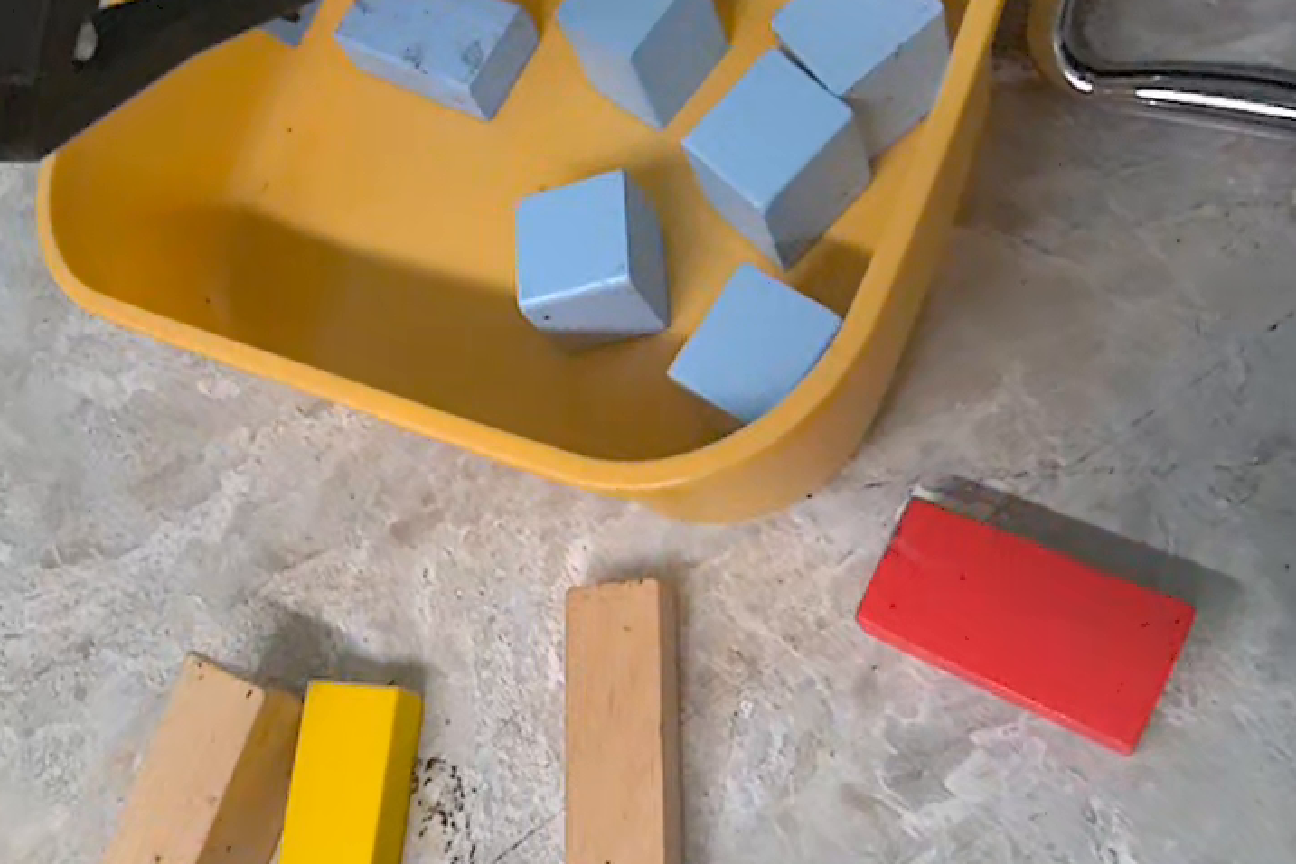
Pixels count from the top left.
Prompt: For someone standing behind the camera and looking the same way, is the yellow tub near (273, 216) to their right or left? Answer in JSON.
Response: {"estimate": "left"}

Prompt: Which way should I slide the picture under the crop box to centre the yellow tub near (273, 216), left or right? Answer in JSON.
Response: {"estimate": "right"}

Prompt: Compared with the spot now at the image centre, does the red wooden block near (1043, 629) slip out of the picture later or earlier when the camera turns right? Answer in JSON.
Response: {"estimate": "later"}

